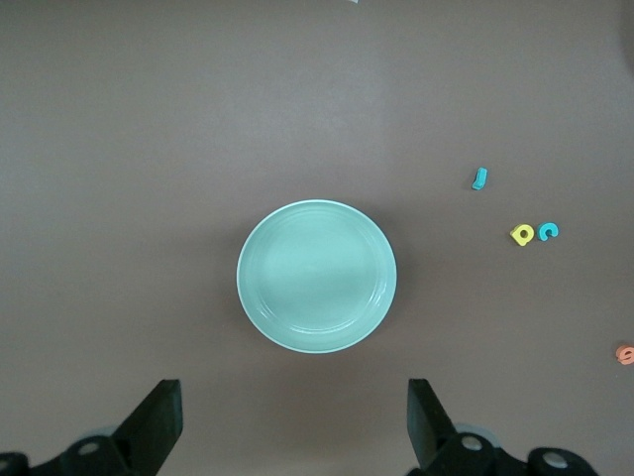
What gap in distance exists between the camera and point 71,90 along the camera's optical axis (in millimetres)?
443

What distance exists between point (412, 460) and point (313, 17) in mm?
605

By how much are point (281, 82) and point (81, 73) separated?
9.10 inches

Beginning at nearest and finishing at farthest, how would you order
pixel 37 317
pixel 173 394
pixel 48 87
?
pixel 173 394 → pixel 48 87 → pixel 37 317

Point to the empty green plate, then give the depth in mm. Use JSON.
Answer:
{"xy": [317, 276], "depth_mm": 493}

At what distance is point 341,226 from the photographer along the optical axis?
0.48 m

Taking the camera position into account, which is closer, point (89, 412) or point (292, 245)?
point (292, 245)

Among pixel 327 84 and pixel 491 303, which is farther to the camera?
pixel 491 303

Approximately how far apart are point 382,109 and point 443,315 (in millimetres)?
278

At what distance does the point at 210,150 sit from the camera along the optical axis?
18.19 inches

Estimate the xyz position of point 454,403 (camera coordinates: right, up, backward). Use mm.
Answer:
(190, -228, -540)

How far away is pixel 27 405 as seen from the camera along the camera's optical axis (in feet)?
1.70

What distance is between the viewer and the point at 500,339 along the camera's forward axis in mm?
524

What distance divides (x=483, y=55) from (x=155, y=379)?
588 millimetres

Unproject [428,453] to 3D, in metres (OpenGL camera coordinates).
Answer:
(0.035, -0.068, -0.123)

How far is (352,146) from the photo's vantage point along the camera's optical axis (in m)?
0.47

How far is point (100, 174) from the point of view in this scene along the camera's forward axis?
18.22 inches

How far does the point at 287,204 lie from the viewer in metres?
0.48
